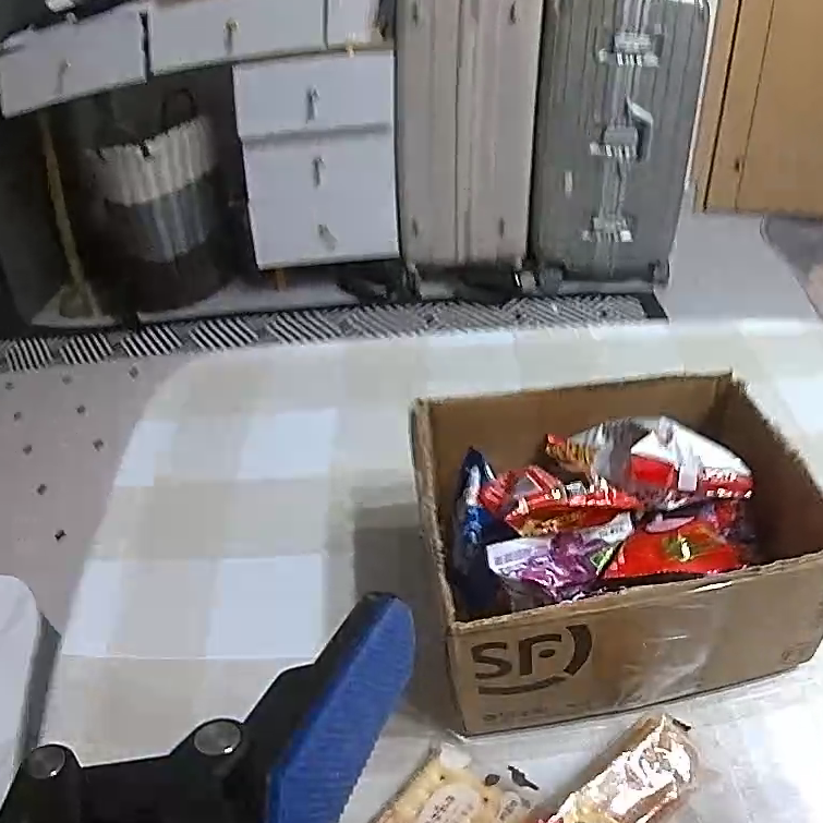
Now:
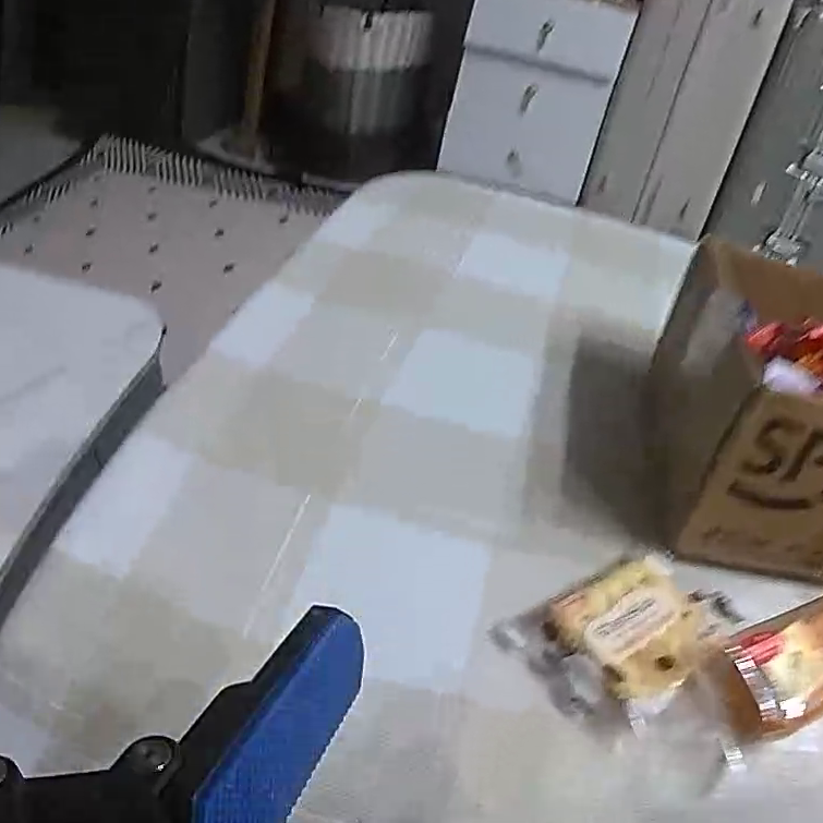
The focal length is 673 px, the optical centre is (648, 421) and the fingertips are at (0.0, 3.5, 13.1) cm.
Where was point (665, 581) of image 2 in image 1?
[461, 774]
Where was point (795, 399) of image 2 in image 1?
[486, 625]
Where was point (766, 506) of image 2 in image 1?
[522, 691]
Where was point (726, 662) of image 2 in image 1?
out of view
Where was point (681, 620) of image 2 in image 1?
[483, 807]
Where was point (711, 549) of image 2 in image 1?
[499, 725]
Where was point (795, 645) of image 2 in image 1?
[576, 817]
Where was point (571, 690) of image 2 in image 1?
out of view
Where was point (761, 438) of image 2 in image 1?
[477, 658]
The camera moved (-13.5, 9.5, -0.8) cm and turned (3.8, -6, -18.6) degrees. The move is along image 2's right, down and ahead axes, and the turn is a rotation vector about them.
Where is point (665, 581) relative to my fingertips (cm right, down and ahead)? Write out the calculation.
Match in image 1: (461, 774)
Lens distortion: too large to triangulate
Estimated depth: about 31.4 cm
Right of the camera: about 0.8 cm
Down from the camera: about 7.7 cm
Offset = (right, down, depth) - fingertips = (0.8, 7.7, 31.4) - (0.0, 3.5, 13.1) = (0.8, 4.2, 18.3) cm
Is that point where the fingertips would close? no
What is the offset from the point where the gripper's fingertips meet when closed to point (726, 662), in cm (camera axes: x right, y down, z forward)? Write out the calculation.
Match in image 1: out of view, so can't triangulate
Estimated depth: about 28.6 cm
Right of the camera: about 3.5 cm
Down from the camera: about 10.8 cm
Offset = (right, down, depth) - fingertips = (3.5, 10.8, 28.6) - (0.0, 3.5, 13.1) = (3.5, 7.3, 15.5) cm
Is that point where the fingertips would close? no
